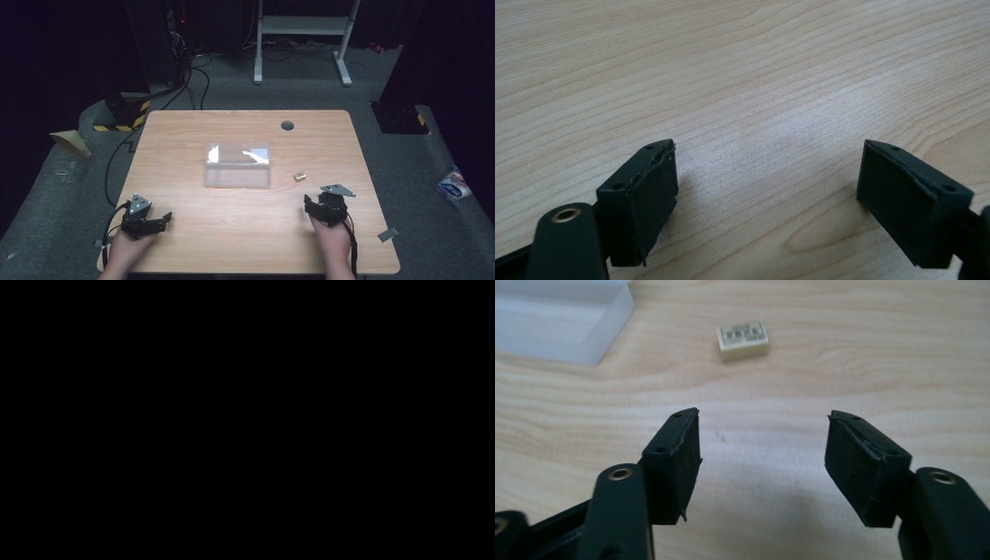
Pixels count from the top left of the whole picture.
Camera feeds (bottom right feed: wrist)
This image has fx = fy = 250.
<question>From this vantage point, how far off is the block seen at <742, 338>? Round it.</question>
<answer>I'd estimate 0.17 metres.</answer>
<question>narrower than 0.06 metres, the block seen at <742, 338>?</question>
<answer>Yes.</answer>
